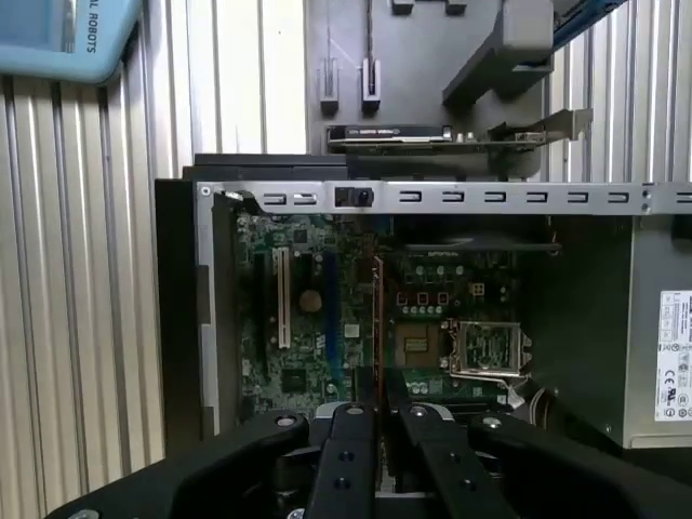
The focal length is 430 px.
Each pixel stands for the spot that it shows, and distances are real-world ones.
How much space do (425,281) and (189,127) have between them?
24.8 centimetres

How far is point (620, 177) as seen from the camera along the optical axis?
39.5 cm

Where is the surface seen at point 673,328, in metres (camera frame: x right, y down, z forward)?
(0.190, 0.037, 0.246)

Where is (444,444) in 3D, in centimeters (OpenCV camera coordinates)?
(2.2, 4.1, 9.6)

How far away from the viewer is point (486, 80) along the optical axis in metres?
0.31

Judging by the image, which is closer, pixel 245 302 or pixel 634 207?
pixel 634 207

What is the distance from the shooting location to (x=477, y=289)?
374 millimetres

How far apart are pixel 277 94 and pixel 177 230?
0.675ft

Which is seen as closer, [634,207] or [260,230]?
[634,207]

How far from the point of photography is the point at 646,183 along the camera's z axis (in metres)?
0.22

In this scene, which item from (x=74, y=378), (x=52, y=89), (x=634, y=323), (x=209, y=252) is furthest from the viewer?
(x=74, y=378)

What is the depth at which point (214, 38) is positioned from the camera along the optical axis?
0.37 meters

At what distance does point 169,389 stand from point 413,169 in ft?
0.88

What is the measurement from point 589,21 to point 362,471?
0.31 metres

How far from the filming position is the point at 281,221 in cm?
37.3

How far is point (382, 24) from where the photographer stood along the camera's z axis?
1.203ft

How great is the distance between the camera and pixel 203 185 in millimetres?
218
